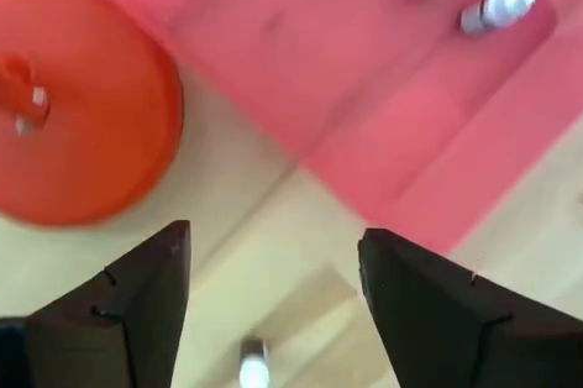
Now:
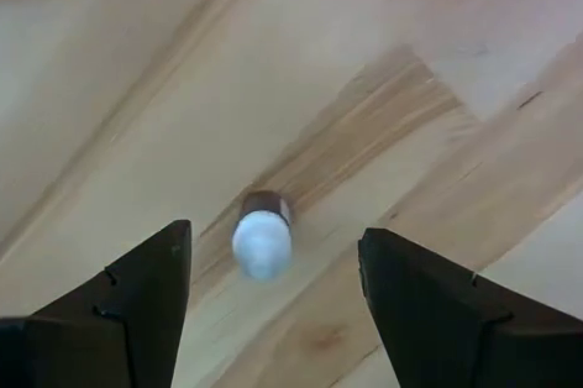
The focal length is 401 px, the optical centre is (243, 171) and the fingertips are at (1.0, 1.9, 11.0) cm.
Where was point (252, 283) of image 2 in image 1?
out of view
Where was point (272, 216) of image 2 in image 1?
[259, 359]
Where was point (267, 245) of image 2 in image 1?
[257, 376]
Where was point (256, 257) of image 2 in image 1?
[251, 383]
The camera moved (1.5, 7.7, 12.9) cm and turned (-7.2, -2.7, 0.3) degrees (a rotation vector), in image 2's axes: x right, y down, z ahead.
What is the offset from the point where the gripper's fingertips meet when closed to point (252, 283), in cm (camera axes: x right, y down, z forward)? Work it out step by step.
Match in image 1: out of view, so can't triangulate
Depth by eye: about 16.1 cm
Right of the camera = (x - centre x) * depth / focal length = (252 - 243) * 16.1 / 401 = 0.4 cm
Down from the camera = (y - centre y) * depth / focal length = (283 - 171) * 16.1 / 401 = 4.5 cm
From the fingertips = (right, down, depth) - fingertips = (0.4, 4.5, 16.1) - (1.0, 1.9, 11.0) = (-0.6, 2.6, 5.1) cm
Between the fingers? no
